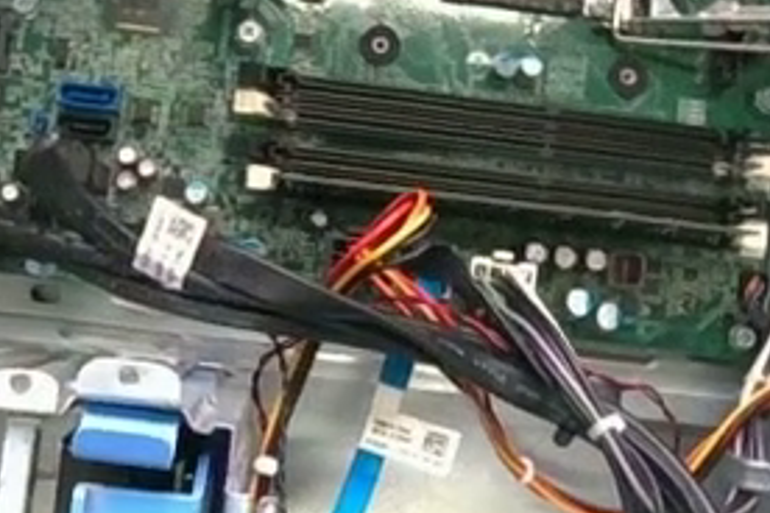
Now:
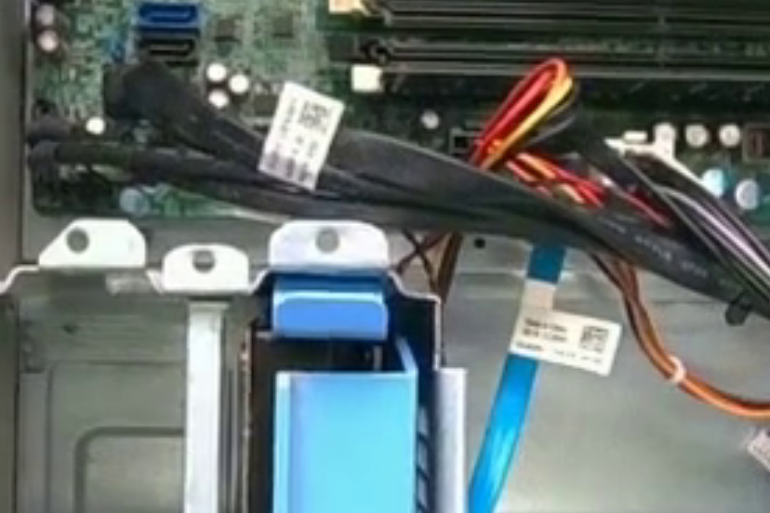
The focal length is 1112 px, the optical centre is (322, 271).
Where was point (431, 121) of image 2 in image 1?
[319, 220]
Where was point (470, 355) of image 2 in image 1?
[333, 436]
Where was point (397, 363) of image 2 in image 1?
[191, 482]
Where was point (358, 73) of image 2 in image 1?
[253, 172]
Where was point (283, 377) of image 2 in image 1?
[81, 489]
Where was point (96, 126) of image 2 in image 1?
[10, 193]
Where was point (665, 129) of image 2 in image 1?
[537, 249]
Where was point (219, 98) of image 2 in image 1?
[126, 181]
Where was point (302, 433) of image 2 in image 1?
out of view
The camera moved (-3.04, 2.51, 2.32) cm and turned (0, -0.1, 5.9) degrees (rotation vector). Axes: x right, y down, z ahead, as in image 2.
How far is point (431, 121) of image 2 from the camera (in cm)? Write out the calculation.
Match in image 1: (319, 220)
Lens distortion: small
Corrected for the turn = (319, 220) rotated by (0, 0.1, -5.9) degrees = (316, 220)
Shift in x = 316 − 431 = -115 px
Pixels from centre = 316 − 322 = -6 px
Depth = (focal length × move right − pixels from centre × move ahead) / shift = (1112 × (-3.04) − (-6) × 2.32) / (-115) = (-3380.48 − (-13.92)) / (-115) = -3366.56 / (-115) = 29.3 cm
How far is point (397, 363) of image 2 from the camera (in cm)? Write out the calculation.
Match in image 1: (191, 482)
Lens distortion: small
Corrected for the turn = (191, 482) rotated by (0, 0.1, -5.9) degrees = (215, 494)
Shift in x = 215 − 397 = -182 px
Pixels from centre = 215 − 322 = -107 px
Depth = (focal length × move right − pixels from centre × move ahead) / shift = (1112 × (-3.04) − (-107) × 2.32) / (-182) = (-3380.48 − (-248.24)) / (-182) = -3132.24 / (-182) = 17.2 cm
